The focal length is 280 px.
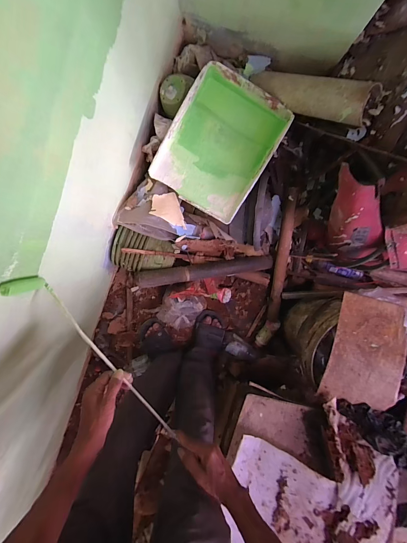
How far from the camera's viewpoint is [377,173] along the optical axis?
30.07 inches

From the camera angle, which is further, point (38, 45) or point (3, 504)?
point (3, 504)

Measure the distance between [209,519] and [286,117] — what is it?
0.970 m

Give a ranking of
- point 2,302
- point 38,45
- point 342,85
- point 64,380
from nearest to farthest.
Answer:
point 38,45 → point 2,302 → point 342,85 → point 64,380

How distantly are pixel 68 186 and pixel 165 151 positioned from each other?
0.349 m

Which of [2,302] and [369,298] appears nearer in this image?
[2,302]

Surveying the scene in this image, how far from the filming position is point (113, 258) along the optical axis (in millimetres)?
918

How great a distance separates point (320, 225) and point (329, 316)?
32.4cm

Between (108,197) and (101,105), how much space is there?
0.807ft

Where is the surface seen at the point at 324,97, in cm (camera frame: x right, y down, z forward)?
(29.6, -42.7, 67.7)

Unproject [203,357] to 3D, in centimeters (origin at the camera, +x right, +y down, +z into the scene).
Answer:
(-0.1, 33.7, 108.7)

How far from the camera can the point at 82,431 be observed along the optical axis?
460 millimetres

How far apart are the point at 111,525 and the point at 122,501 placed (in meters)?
0.041

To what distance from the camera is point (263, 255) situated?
3.319 feet

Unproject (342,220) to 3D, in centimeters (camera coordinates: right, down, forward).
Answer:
(34.9, -12.9, 69.6)

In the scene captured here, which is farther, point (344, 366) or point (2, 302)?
point (344, 366)

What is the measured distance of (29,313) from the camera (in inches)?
21.89

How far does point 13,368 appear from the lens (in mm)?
582

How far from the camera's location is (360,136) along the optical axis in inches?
28.68

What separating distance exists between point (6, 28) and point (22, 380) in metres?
0.644

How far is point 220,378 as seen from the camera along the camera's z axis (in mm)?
1136

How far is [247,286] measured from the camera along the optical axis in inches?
43.14

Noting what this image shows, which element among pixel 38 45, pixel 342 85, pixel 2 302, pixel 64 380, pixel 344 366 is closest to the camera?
pixel 38 45
